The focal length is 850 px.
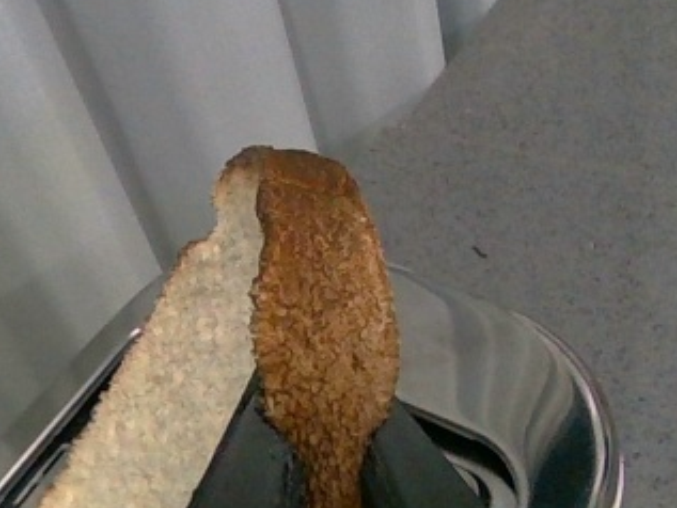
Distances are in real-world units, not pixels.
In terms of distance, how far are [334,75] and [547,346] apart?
389 millimetres

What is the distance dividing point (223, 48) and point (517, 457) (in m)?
0.293

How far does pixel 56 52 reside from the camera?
358 mm

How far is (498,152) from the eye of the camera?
0.557m

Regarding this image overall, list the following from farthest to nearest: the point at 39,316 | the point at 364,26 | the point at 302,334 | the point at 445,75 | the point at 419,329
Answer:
1. the point at 445,75
2. the point at 364,26
3. the point at 39,316
4. the point at 419,329
5. the point at 302,334

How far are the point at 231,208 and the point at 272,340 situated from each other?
0.034 m

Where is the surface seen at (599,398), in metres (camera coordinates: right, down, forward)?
(0.062, 0.034, 0.219)

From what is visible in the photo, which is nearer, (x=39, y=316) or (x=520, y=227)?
(x=39, y=316)

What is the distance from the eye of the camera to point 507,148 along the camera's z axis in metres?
0.559

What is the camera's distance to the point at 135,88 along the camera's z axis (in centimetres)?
44.6

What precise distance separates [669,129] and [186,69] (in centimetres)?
29.7

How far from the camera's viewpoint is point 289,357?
8.6cm

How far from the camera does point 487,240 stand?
1.662ft

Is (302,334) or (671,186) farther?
(671,186)

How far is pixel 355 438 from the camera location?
0.277 ft

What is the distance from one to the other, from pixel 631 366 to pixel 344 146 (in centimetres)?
26.4

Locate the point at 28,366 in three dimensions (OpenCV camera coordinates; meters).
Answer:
(-0.158, 0.058, 0.423)

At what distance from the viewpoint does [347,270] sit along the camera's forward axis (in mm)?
92

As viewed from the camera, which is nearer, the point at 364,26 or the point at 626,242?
the point at 626,242

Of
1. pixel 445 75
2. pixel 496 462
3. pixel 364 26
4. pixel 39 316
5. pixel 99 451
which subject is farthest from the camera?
pixel 445 75

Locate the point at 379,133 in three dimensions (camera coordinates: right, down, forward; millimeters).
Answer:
(28, -88, 621)

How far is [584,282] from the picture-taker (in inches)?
18.63

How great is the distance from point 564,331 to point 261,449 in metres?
0.393
